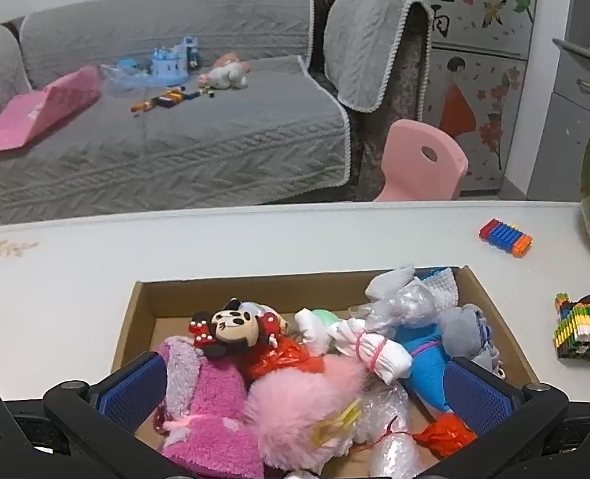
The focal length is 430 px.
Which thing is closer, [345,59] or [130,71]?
[345,59]

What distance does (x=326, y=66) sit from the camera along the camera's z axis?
57.42 inches

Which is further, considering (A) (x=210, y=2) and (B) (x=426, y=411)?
(A) (x=210, y=2)

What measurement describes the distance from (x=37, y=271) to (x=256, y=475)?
39.0cm

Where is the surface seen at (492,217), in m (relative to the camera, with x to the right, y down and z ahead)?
(0.286, -0.034, 0.584)

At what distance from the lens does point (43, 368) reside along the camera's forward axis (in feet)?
1.142

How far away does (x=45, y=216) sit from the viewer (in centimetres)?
116.1

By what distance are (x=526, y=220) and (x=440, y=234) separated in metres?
0.163

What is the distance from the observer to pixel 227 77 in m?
1.275

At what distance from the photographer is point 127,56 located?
143.5cm

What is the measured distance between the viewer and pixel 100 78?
124.2cm

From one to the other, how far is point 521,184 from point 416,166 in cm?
79.4

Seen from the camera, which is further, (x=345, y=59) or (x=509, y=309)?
(x=345, y=59)

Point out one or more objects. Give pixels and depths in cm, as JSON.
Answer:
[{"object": "striped block stick", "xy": [506, 236], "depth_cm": 51.8}, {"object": "Minnie Mouse toy", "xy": [232, 324], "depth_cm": 28.0}, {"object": "white table", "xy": [38, 295], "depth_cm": 42.9}, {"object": "blue sock", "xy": [419, 359], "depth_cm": 31.9}, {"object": "sofa", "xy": [171, 111], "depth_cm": 118.3}, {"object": "pink sock", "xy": [206, 422], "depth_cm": 24.4}]

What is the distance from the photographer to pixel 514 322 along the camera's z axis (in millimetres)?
410

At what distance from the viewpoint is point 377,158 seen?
1236mm

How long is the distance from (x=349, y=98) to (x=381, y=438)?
101.4cm

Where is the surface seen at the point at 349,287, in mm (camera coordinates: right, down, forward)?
(52, 45, 406)
